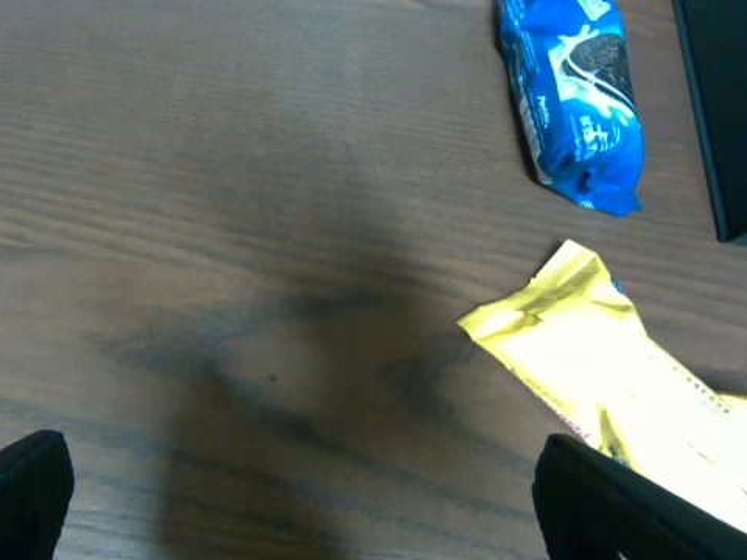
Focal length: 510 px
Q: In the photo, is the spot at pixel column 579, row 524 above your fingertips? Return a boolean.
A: False.
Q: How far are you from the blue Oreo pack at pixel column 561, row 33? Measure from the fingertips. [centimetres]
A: 24.1 cm.
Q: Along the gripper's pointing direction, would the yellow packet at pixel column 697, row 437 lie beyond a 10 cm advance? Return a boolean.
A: False
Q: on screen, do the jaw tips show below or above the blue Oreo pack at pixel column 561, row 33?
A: Below.
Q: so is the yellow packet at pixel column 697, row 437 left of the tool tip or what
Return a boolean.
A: False
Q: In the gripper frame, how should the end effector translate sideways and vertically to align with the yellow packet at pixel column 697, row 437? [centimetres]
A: Right 13.4 cm, down 4.8 cm.
